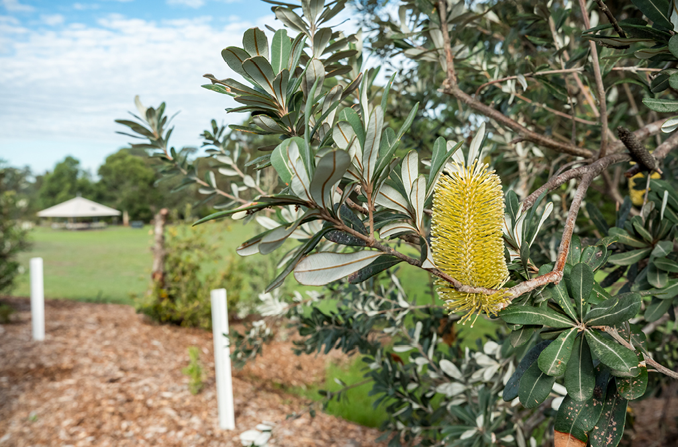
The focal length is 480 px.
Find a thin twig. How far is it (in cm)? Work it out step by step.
Pixel: (530, 77)
Edges: (477, 88), (582, 67)
Span in pixels = √((582 − 477)² + (88 − 67)²) = 107 px
Actual span ≈ 15.0 cm
Depth = focal length × actual span ÷ span in pixels = 480 × 15.0 ÷ 107 = 67.3 cm
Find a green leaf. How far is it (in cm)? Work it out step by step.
Pixel: (332, 266)
Edges: (294, 275), (380, 254)
Span in pixels = √((380 − 294)² + (275 − 254)²) = 89 px
Actual span ≈ 7.0 cm
Depth = focal length × actual span ÷ span in pixels = 480 × 7.0 ÷ 89 = 37.8 cm
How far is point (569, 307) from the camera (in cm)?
42.1
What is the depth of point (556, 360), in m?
0.406
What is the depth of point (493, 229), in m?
0.379
